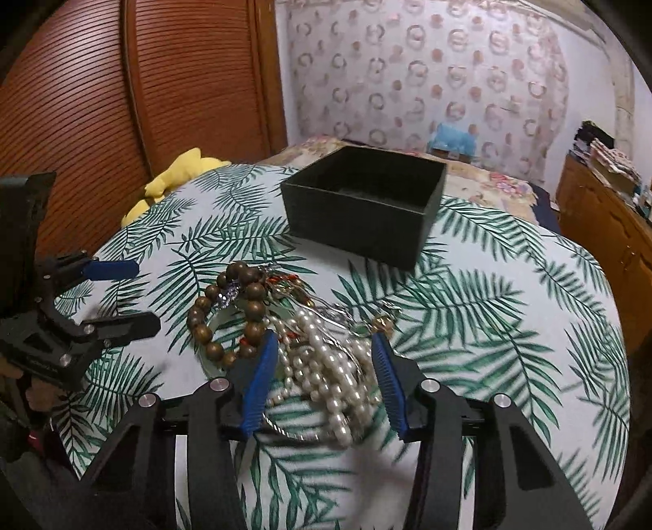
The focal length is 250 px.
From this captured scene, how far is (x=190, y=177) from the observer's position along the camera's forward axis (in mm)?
611

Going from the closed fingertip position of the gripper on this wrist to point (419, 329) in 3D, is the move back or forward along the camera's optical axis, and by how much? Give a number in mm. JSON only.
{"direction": "forward", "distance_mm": 33}

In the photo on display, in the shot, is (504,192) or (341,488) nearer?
(341,488)

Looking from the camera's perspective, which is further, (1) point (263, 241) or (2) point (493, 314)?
(1) point (263, 241)

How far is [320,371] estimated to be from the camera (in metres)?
0.128

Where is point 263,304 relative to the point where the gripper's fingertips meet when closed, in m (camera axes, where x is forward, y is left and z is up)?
(0.027, 0.040, 0.018)

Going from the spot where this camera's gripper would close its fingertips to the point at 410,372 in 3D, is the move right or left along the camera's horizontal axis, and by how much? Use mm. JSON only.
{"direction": "right", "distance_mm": 31}

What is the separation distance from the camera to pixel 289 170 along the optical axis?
1.231 feet

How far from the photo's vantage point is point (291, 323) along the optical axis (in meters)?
0.156

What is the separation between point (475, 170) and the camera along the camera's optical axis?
1.076 metres

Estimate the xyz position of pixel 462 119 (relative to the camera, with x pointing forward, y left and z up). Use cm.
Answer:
(143.7, -105.5, 119.0)

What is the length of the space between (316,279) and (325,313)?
0.119ft

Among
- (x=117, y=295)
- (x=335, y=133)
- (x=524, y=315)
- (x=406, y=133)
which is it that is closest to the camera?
(x=524, y=315)

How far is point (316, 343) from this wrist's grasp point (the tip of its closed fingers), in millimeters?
6

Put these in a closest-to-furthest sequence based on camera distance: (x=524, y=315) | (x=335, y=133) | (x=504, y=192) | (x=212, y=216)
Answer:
(x=524, y=315), (x=212, y=216), (x=504, y=192), (x=335, y=133)

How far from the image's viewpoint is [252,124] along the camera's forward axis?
112.2 centimetres

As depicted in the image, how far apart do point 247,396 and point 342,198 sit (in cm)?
15.3

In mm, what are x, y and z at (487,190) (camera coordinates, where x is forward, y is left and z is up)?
(939, -756, 392)

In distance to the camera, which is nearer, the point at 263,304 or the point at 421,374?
the point at 421,374

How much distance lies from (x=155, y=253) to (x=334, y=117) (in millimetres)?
2153

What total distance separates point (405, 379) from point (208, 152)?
1197 millimetres

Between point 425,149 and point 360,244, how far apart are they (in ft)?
6.531

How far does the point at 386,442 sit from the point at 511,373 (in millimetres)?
97

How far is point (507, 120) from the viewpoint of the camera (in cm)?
122.7

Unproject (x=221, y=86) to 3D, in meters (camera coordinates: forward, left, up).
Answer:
(0.846, 0.482, 0.877)

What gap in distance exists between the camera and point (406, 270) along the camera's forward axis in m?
0.200

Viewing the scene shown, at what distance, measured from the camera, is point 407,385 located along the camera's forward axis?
78 mm
